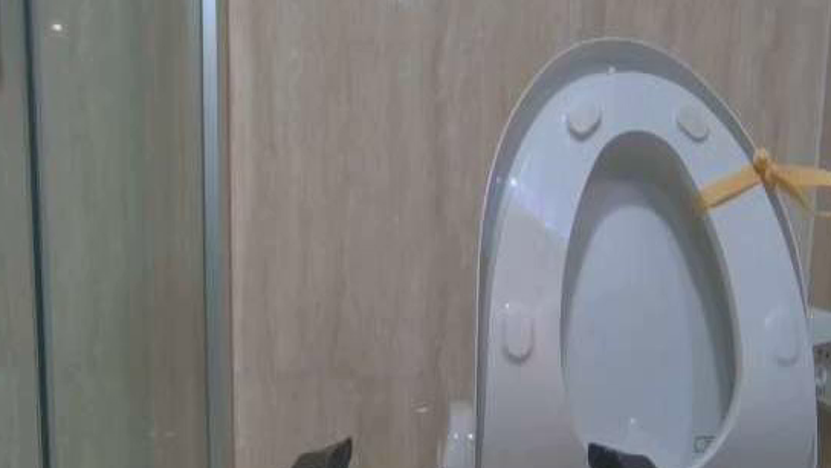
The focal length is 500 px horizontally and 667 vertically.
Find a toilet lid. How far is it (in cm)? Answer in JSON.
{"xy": [639, 312], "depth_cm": 59.3}
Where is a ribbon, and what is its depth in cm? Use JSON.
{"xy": [792, 179], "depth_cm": 53.4}
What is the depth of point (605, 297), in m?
0.591
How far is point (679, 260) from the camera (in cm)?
59.3
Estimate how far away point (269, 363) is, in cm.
85.0
